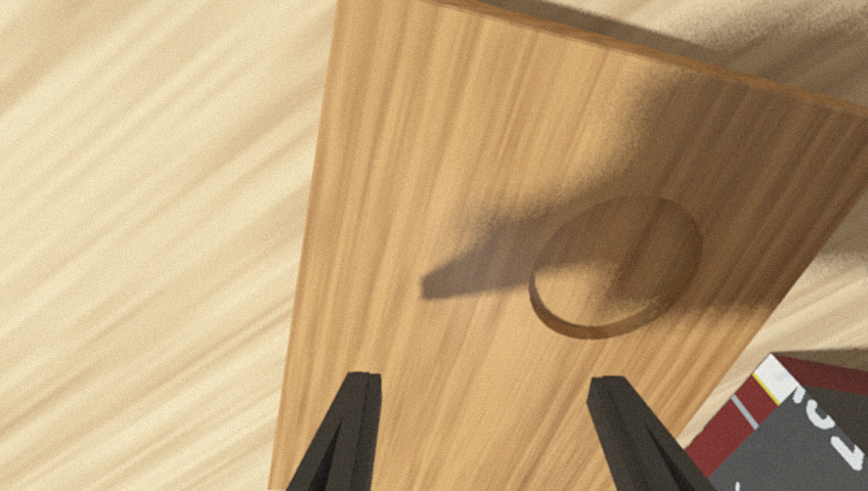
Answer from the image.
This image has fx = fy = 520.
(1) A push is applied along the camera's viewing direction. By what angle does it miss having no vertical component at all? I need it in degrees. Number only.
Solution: 56
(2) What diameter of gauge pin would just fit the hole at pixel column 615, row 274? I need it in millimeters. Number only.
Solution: 42
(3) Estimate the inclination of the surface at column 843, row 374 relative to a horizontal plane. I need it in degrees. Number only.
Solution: 90
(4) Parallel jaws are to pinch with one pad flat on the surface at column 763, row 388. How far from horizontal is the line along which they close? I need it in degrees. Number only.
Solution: 0
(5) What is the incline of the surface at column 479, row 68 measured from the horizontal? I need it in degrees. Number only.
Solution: 0
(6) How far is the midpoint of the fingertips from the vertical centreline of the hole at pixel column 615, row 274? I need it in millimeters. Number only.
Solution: 37
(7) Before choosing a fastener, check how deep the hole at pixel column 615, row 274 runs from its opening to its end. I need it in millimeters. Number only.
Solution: 5
